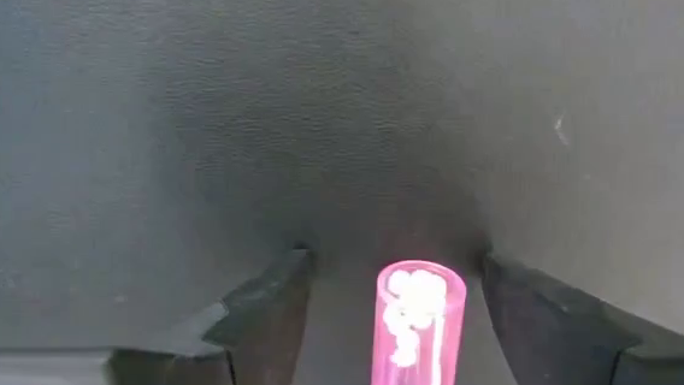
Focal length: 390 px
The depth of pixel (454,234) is 11 cm.
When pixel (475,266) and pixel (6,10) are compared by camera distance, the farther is pixel (475,266).
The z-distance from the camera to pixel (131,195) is 10 cm.
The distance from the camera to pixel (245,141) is 10 cm.
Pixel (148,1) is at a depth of 8 cm.
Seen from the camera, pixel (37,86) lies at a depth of 9 cm.
